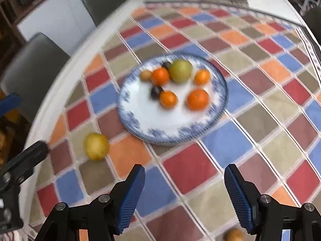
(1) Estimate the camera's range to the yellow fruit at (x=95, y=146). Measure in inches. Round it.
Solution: about 9 inches
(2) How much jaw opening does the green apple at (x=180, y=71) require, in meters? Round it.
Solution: about 0.04 meters
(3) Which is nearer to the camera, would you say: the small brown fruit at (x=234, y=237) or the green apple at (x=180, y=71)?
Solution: the small brown fruit
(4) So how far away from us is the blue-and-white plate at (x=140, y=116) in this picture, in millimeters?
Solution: about 289 millimeters
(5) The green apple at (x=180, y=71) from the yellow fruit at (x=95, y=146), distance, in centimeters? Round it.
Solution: about 20 centimeters
